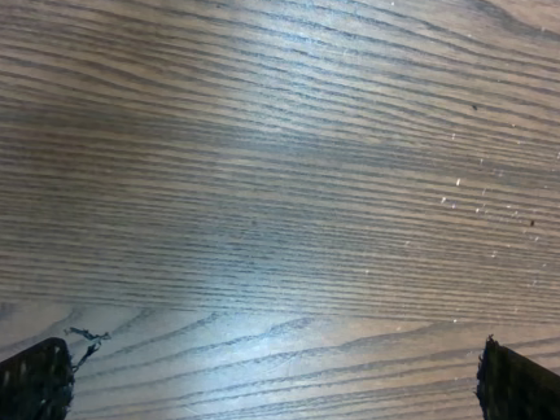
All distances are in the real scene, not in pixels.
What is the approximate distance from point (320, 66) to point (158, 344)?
0.499 ft

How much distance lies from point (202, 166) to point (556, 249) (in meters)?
0.19

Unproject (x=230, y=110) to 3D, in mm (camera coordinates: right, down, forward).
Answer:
(-21, -41, 177)

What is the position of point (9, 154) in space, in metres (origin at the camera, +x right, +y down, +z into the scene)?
(-0.110, -0.022, 0.171)

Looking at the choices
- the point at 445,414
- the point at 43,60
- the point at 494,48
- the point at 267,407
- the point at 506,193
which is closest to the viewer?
the point at 43,60

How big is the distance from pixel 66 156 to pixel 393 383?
0.21 meters

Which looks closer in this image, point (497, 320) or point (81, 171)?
point (81, 171)

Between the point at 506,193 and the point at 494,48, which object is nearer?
the point at 494,48

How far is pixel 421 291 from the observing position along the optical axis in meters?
0.22

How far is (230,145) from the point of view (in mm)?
182

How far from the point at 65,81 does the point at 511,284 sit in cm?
23.8

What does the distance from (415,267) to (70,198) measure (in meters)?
0.17

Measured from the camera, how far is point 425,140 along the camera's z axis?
0.19m

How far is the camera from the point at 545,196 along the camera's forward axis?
213 mm

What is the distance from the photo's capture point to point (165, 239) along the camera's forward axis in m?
0.19

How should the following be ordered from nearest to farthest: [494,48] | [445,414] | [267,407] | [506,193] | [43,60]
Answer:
1. [43,60]
2. [494,48]
3. [506,193]
4. [267,407]
5. [445,414]

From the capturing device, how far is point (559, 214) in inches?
8.58

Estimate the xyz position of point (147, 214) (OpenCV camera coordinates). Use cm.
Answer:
(-5.9, 0.2, 18.7)

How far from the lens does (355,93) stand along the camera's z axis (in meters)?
0.18

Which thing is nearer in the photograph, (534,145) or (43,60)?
(43,60)

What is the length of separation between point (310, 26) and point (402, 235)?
0.11 meters

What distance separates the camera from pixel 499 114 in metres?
0.20

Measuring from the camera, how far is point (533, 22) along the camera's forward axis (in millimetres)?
183
